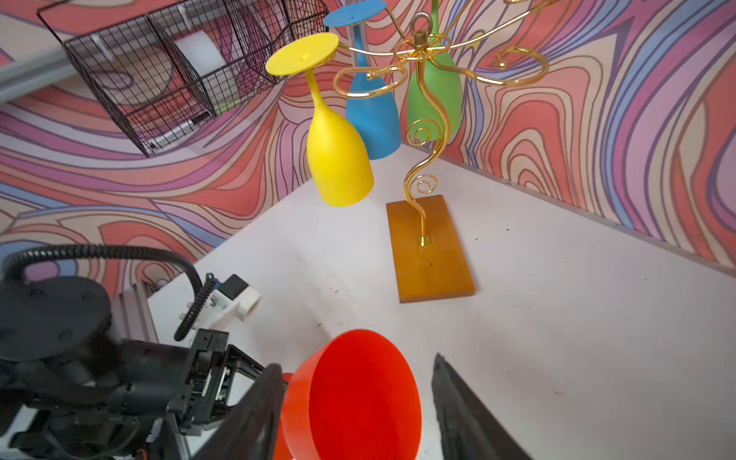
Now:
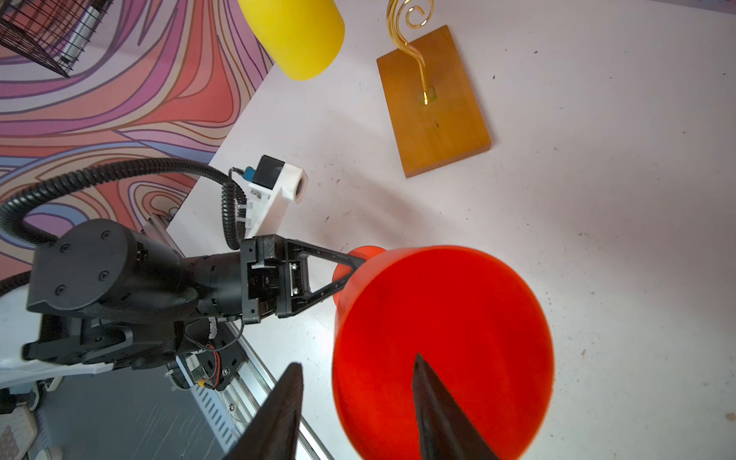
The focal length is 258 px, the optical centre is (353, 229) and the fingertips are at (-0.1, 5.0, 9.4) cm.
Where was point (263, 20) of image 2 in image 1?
[322, 164]
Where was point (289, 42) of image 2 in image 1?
[335, 181]
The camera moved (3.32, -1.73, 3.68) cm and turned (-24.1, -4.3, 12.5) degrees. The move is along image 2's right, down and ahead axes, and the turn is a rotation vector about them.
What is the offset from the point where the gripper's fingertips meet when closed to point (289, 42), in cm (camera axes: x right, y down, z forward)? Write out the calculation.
Same point in image 1: (335, 181)
Lens distortion: small
With the camera's turn undone = (335, 181) rotated by (24.1, 4.3, -12.5) degrees = (328, 57)
Disparity in x = 328 − 289 = 39 px
Pixels from centre = 328 − 353 = -25 px
Depth = (focal length × move right − pixels from centre × move ahead) ÷ disparity = (258 × 3.32 − (-25) × 3.68) ÷ 39 = (856.56 − (-92)) ÷ 39 = 948.56 ÷ 39 = 24.3 cm
Right of the camera ≈ -6.0 cm
Down from the camera ≈ -16.6 cm
From the fingertips = (right, down, depth) − fingertips = (-6.0, -16.6, 24.3) − (-0.1, 5.0, 9.4) = (-5.9, -21.6, 14.9) cm
If I closed now, would that point be between the fingertips? no
